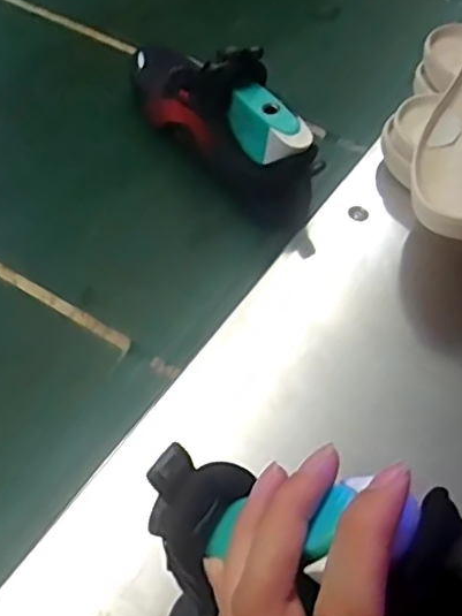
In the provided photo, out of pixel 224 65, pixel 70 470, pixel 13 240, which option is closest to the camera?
pixel 70 470

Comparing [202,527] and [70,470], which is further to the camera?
[70,470]

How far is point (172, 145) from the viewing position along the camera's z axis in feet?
2.204

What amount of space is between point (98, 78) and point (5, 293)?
0.908ft

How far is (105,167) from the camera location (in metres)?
0.679

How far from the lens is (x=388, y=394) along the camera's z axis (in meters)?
0.501

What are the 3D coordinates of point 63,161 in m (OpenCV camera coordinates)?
(-0.163, -0.143, 0.702)

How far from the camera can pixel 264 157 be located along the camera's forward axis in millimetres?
591

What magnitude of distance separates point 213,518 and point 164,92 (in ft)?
1.675

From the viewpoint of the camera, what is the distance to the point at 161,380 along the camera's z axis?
21.74 inches

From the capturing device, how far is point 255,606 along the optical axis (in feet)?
0.593

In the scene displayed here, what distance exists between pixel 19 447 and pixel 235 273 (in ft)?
0.740

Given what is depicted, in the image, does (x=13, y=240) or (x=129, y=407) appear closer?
(x=129, y=407)

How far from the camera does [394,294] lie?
57.0 cm

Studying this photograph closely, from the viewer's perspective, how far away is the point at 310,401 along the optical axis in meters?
0.498

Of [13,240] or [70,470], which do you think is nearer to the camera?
[70,470]

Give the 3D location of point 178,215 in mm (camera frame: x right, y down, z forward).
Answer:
(-46, -81, 630)

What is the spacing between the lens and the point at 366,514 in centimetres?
16.8

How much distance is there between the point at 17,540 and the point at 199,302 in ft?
0.777

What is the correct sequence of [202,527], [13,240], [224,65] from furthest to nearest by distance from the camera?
[13,240]
[224,65]
[202,527]

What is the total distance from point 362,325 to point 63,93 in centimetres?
42.0

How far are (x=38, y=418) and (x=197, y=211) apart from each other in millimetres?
223

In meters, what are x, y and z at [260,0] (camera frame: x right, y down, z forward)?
(0.037, -0.365, 0.841)
